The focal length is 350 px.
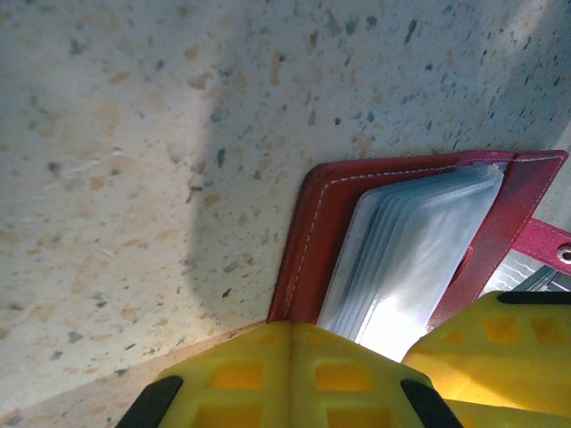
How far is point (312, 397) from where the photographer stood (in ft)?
0.190

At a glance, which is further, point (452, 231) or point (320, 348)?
point (452, 231)

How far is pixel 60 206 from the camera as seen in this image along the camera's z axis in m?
0.044

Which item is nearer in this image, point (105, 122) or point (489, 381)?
point (105, 122)

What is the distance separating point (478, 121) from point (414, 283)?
0.055 meters

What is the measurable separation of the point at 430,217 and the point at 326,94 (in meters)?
0.045

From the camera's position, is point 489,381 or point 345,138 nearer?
point 345,138

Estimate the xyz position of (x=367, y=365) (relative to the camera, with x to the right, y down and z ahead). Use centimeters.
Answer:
(1.6, 3.0, 6.8)

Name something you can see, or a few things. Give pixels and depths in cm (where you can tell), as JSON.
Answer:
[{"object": "snap", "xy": [566, 255]}, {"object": "stacked pockets", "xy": [419, 242], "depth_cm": 9.2}]

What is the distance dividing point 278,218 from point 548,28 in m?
0.105

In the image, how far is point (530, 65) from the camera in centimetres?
11.1

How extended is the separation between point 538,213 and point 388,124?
232 millimetres

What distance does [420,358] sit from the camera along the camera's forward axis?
0.104m

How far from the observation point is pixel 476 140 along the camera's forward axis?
114 millimetres

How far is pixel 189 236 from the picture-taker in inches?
2.36

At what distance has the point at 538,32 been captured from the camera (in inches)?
4.03

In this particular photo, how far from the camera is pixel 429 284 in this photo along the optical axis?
114 millimetres

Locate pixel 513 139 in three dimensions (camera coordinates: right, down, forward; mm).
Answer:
(90, -29, 136)
